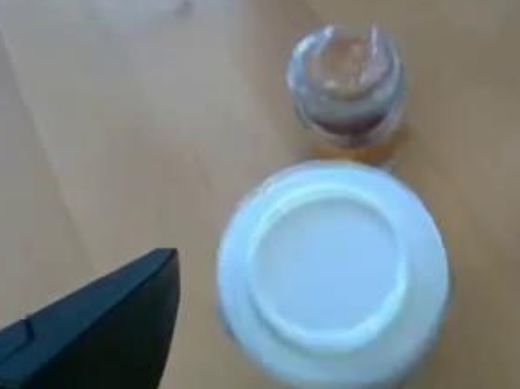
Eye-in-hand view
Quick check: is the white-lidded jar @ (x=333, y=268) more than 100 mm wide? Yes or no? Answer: No
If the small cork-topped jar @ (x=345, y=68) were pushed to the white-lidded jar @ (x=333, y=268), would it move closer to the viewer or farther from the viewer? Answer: Closer
